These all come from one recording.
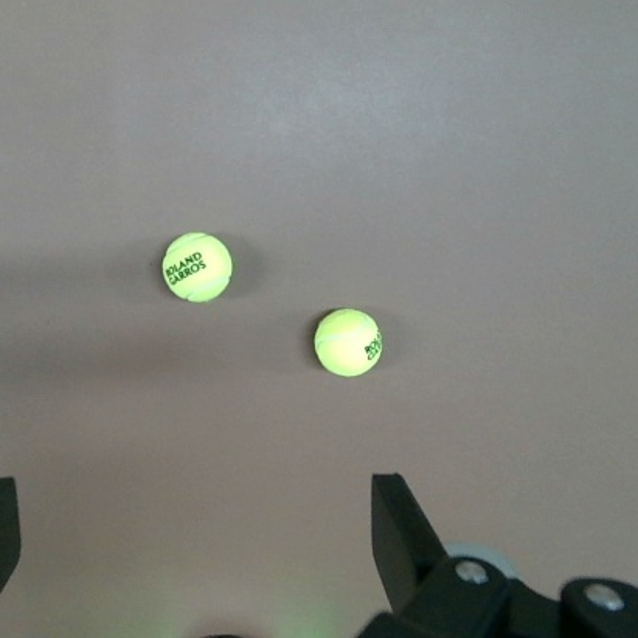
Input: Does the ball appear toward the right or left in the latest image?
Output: left
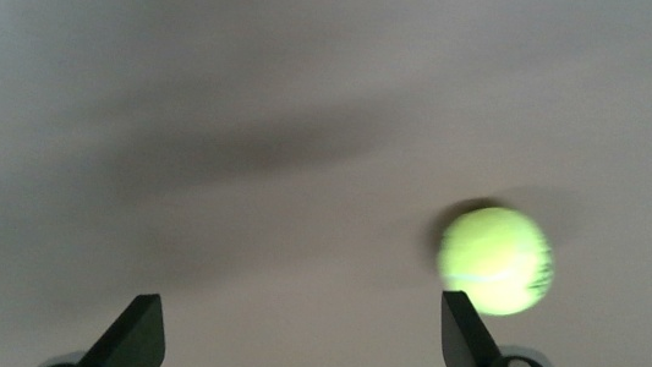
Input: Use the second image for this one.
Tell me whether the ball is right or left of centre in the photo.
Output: right
